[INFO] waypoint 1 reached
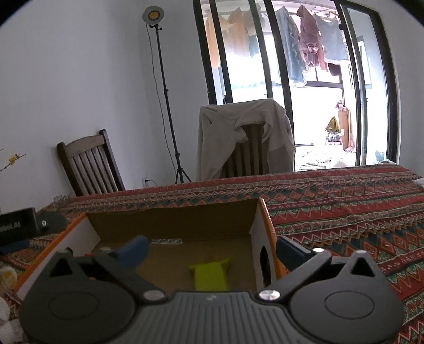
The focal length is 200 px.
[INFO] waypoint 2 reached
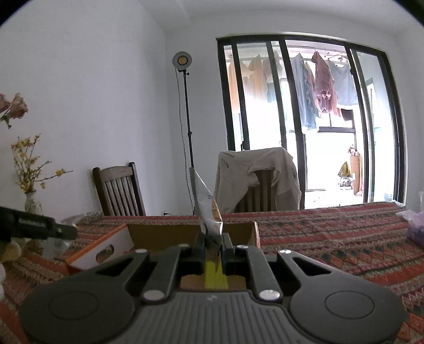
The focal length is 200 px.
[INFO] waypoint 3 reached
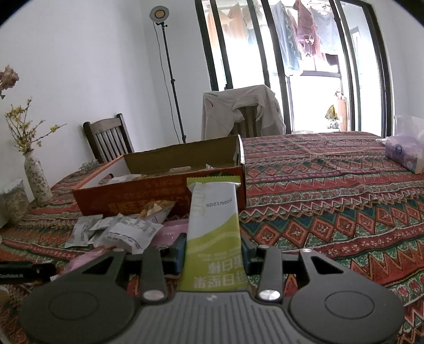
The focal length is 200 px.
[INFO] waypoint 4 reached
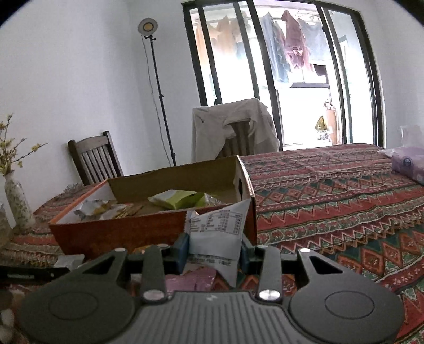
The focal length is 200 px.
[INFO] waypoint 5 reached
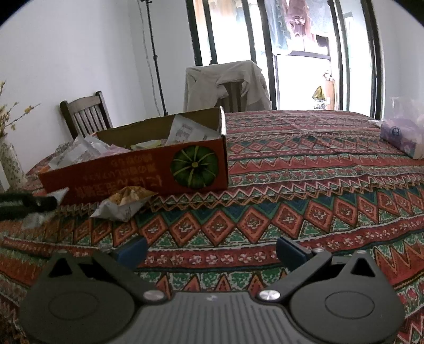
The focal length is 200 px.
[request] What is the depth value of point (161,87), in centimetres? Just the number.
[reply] 155.3
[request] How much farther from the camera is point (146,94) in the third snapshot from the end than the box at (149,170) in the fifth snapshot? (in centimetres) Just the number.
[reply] 141.5
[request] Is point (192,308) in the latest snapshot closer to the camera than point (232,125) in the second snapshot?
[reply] yes
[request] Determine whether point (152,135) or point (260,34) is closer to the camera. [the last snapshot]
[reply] point (152,135)
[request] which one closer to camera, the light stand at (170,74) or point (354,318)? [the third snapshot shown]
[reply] point (354,318)
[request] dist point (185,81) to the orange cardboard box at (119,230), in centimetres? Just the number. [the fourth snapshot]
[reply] 191.6
